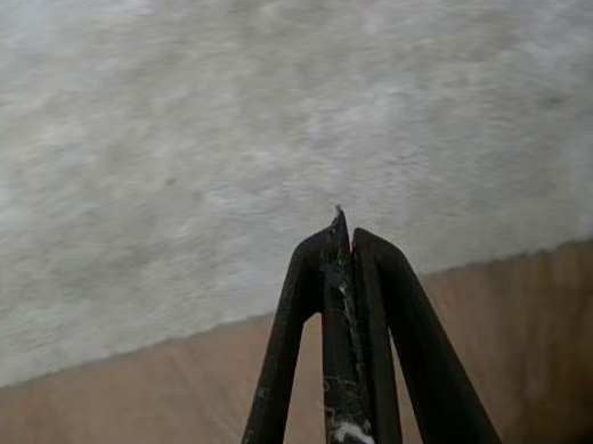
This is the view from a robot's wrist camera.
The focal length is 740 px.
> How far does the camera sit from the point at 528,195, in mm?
Estimated at 461 mm.
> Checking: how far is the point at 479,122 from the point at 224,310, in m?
Best guess: 0.203 m.
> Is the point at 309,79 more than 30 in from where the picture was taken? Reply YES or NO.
NO
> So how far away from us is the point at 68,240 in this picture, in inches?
It's roughly 18.7 in from the lens.
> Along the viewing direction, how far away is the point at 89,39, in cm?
The camera is 42.2 cm from the point at 89,39.
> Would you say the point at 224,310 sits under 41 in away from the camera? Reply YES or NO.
YES
